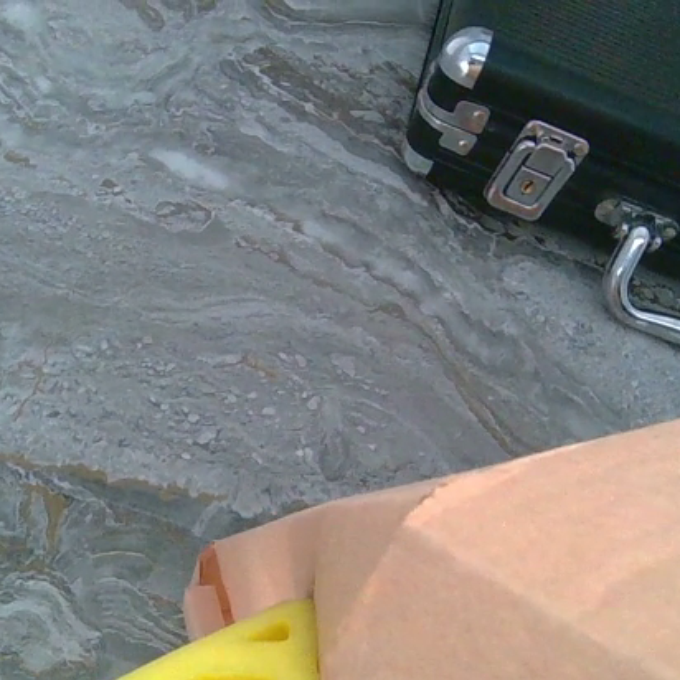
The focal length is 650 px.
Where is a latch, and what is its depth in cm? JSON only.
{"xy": [543, 157], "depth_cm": 25.0}
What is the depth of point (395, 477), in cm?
21.2
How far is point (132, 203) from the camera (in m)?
0.242
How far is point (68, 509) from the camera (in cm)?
18.1
